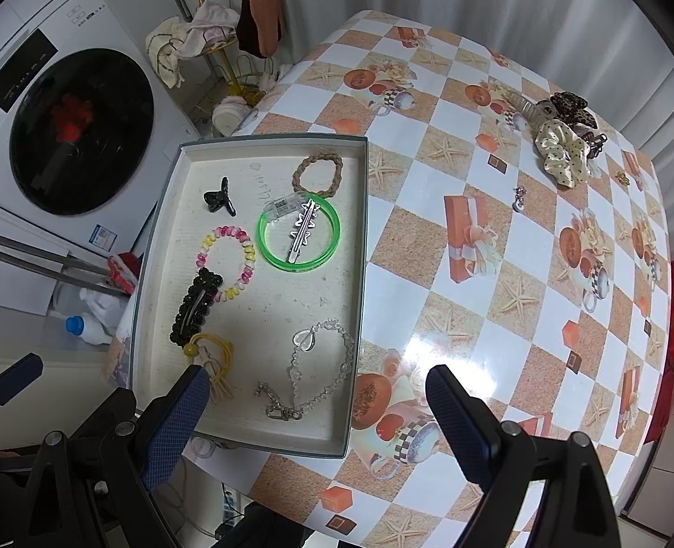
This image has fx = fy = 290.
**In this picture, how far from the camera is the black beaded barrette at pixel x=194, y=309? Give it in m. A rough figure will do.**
0.24

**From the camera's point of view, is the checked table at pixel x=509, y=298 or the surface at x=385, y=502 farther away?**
checked table at pixel x=509, y=298

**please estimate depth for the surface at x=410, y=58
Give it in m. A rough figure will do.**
0.35

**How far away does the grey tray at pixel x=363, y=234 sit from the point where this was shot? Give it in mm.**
247

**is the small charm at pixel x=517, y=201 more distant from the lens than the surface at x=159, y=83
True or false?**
false

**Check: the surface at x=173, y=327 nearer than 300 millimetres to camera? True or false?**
true

